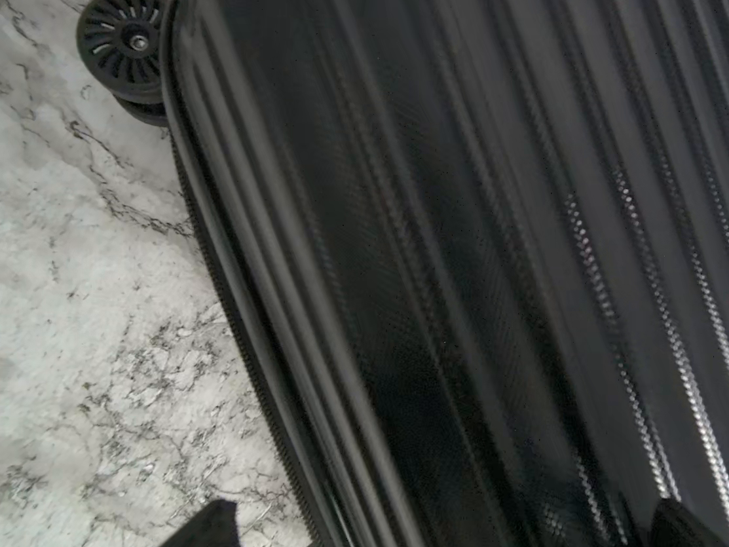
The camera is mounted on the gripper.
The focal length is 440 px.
Query: depth from camera for the wheel at x=123, y=42
(Unit: mm) No need to be exact. Don't use digits.
Result: Two hundred nineteen millimetres
Query: depth from camera for the spot at pixel x=486, y=162
(Unit: mm) No need to be exact. Don't use digits.
Result: Eighty-three millimetres
Query: depth from camera for the spot at pixel x=548, y=10
(Unit: mm) No need to be exact. Don't use digits.
Result: Ninety-eight millimetres
Query: depth from camera for the spot at pixel x=466, y=32
(Unit: mm) No need to be exact. Don't use digits.
Result: Eighty-eight millimetres
Query: depth from camera for the spot at pixel x=619, y=150
(Unit: mm) No need to be exact. Don't use digits.
Result: One hundred millimetres
